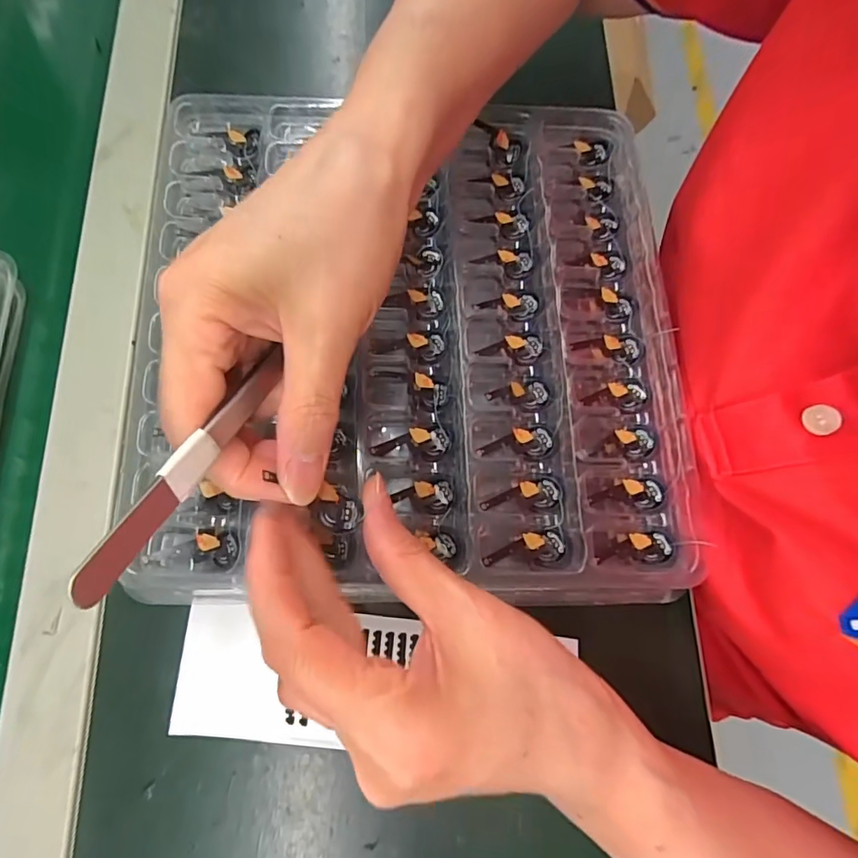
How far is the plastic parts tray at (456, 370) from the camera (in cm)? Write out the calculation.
Edges: (123, 576), (700, 576)
True size ≈ 28.7 cm
Size in the image = 700 - 123 = 577 px
Focal length ≈ 520 px
Distance from the camera = focal length · true size / size in the image = 520 · 28.7 / 577 = 25.9 cm
